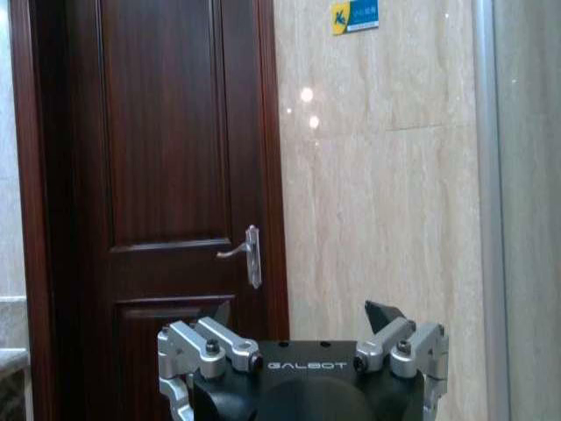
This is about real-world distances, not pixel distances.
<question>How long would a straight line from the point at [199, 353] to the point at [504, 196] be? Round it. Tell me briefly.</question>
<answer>My estimate is 81 cm.</answer>
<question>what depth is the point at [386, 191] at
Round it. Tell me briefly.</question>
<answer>The depth is 78 cm.</answer>
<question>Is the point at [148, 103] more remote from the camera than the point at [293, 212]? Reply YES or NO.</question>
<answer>YES</answer>
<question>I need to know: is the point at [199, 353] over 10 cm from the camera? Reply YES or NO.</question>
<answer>YES</answer>
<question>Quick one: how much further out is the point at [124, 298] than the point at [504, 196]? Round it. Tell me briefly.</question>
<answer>32 cm behind.</answer>
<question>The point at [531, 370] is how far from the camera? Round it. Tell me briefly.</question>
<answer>Depth: 67 cm.</answer>
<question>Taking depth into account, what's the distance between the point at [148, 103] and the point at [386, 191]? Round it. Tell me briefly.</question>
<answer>The distance is about 81 cm.</answer>
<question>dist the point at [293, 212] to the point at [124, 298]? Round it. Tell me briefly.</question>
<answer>Somewhere around 66 cm.</answer>
